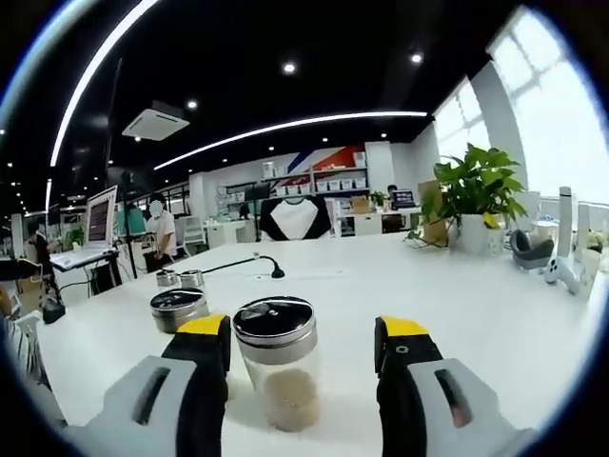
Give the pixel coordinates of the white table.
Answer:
(495, 324)

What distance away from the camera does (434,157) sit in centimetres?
347.1

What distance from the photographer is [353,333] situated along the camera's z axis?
25.4 centimetres

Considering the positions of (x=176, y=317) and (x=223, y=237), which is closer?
(x=176, y=317)

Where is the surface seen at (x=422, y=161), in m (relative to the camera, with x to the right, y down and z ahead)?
(2.963, -1.653, 4.161)

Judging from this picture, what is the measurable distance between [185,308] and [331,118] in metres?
3.85

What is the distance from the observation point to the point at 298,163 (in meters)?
5.47

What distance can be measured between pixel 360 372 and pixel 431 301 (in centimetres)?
20.9

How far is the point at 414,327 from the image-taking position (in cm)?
8.1

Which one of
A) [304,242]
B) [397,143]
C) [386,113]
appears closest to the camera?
[304,242]

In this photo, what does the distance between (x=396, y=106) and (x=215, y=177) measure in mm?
5470

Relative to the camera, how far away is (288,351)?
9.6 cm

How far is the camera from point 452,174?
20.49 inches

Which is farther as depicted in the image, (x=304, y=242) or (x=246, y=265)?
(x=304, y=242)

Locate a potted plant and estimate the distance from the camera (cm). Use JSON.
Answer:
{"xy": [473, 194], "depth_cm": 44.7}

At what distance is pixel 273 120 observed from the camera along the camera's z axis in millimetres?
3838

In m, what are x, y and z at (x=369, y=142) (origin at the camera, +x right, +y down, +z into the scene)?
(1.762, -2.254, 4.746)

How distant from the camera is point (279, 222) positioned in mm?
1328

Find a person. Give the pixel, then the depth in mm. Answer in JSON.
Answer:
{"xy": [163, 228], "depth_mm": 1928}

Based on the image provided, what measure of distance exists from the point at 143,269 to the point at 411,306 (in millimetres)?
2408

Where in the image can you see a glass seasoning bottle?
(277, 376)
